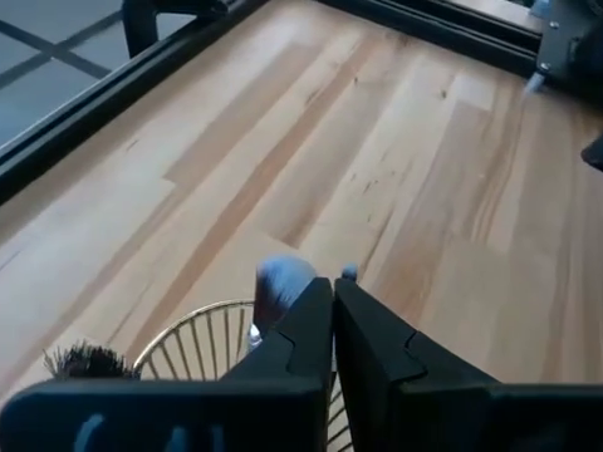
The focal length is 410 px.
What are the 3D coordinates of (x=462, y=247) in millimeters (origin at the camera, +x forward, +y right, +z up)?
(277, 110, -15)

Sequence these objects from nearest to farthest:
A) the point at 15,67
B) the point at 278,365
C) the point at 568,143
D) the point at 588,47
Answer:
the point at 278,365 → the point at 568,143 → the point at 588,47 → the point at 15,67

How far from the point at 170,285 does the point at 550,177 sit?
11.90 inches

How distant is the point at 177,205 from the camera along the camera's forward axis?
0.270 meters

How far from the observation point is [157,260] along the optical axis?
0.802 feet

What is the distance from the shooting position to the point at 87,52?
1576 millimetres

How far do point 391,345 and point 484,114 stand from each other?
35.4 cm

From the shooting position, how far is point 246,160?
0.988 feet

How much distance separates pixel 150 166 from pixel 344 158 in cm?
14.3

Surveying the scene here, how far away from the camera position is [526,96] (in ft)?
1.284

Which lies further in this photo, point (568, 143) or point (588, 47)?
point (588, 47)

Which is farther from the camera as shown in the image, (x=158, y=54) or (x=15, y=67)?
(x=15, y=67)

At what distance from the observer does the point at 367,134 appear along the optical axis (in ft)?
1.091

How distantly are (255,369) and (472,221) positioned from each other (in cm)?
26.7

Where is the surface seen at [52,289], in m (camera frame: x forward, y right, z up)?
(0.226, -0.140, -0.036)

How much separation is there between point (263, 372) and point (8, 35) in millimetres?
2048

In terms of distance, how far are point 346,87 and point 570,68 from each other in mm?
231

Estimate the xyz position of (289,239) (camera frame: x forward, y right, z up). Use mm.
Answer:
(265, -8, -9)

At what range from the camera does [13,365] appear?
201 mm

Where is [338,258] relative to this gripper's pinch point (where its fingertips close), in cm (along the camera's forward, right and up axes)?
(15.2, 1.4, 0.0)

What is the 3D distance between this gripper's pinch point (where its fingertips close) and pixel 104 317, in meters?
0.164

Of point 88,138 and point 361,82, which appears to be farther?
point 361,82

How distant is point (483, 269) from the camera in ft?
0.882

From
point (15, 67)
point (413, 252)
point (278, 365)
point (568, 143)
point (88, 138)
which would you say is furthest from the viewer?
point (15, 67)

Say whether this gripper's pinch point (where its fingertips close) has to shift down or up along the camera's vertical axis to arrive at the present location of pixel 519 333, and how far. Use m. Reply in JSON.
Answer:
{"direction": "down", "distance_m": 0.045}

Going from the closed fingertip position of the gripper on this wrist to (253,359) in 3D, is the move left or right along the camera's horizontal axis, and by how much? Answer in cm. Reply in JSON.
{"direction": "left", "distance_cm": 1.7}

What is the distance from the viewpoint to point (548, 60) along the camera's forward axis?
0.403 meters
